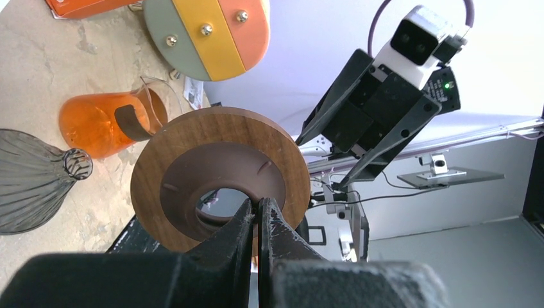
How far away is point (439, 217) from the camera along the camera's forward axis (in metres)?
3.086

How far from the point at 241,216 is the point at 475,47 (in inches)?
34.31

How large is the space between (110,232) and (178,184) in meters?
0.319

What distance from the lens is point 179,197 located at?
14.4cm

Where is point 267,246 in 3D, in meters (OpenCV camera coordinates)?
(-0.003, 0.028, 0.087)

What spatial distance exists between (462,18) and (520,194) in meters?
3.076

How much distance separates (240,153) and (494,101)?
0.930m

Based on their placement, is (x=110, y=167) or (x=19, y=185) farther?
(x=110, y=167)

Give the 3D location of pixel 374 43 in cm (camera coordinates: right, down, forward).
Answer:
(26.6, -30.7, 74.3)

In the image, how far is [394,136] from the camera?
0.868 ft

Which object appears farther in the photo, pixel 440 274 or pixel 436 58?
pixel 440 274

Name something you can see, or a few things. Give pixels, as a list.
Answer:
- wooden ring (212, 125)

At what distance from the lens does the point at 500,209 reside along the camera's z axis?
2952 mm

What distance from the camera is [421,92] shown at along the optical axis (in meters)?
0.277

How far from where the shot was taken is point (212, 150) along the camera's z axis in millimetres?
138

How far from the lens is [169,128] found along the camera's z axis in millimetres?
134

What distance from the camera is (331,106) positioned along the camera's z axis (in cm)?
27.4

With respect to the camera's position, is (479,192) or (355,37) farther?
(479,192)
